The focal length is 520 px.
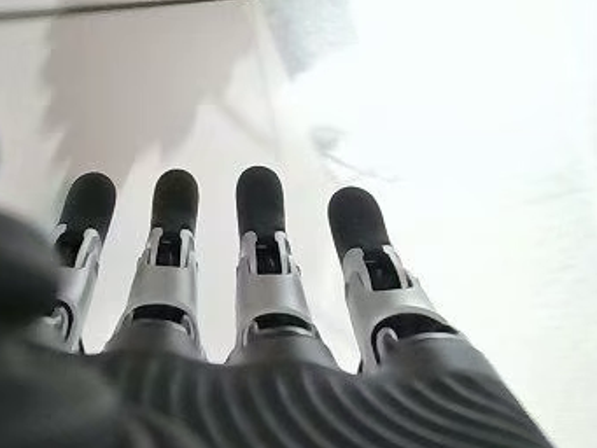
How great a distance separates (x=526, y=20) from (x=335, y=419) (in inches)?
20.53

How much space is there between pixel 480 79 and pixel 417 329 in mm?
483

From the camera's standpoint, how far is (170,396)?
0.067 metres

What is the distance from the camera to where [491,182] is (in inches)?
22.29

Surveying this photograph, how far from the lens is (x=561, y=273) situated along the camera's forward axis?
59.7 centimetres

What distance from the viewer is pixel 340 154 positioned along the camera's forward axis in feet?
1.818

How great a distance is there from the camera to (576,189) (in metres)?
0.568

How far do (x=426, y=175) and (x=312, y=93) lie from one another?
0.459ft

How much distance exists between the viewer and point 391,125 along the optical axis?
54.7 centimetres

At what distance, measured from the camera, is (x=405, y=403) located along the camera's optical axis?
0.075 metres

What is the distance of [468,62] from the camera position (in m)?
0.525

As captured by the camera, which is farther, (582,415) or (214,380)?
(582,415)

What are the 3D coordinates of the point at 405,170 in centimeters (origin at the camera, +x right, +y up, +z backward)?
(10.3, 5.5, -56.3)

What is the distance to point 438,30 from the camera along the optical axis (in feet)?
1.688

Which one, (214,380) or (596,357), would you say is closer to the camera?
(214,380)

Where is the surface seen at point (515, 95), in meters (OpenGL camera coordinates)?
(0.193, 0.120, -0.536)

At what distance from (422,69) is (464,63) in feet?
0.117

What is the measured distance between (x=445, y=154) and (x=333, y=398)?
0.511 meters

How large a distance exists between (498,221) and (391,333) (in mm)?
515

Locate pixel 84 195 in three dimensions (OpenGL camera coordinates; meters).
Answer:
(-0.053, 0.007, -0.123)

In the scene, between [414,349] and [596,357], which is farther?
[596,357]
